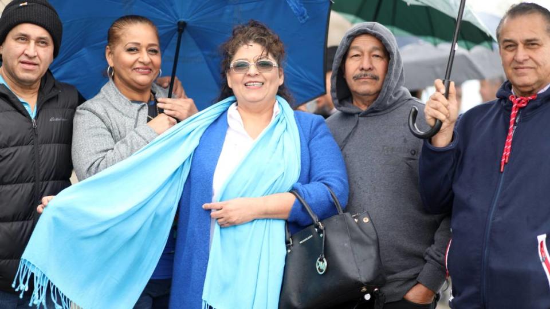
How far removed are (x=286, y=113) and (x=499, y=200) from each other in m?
1.24

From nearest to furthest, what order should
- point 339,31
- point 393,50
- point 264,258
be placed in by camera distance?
point 264,258, point 393,50, point 339,31

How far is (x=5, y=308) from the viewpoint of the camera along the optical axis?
12.5 ft

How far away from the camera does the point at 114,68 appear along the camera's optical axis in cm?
417

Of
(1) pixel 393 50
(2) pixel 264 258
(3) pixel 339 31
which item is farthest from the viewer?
(3) pixel 339 31

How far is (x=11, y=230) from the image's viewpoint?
12.2ft

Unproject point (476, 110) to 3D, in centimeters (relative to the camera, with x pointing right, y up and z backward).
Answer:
(105, 23, -378)

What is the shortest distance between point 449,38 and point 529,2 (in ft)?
5.65

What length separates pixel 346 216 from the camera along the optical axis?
11.7 ft

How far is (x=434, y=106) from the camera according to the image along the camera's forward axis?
352 centimetres

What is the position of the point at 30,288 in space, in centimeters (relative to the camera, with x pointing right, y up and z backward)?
(-130, -71, -384)

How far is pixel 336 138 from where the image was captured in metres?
4.34

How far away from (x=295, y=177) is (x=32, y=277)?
1.49 meters

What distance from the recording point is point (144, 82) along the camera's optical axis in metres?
4.12

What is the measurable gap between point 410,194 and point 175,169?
4.33 ft

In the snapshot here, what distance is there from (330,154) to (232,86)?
25.5 inches

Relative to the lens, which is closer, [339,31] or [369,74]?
[369,74]

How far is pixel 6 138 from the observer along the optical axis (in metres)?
3.73

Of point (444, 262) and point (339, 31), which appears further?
point (339, 31)

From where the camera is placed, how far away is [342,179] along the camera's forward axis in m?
3.80

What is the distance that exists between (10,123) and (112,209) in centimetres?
72

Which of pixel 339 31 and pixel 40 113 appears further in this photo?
pixel 339 31

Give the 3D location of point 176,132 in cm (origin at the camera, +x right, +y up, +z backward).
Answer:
(-52, 12, -383)
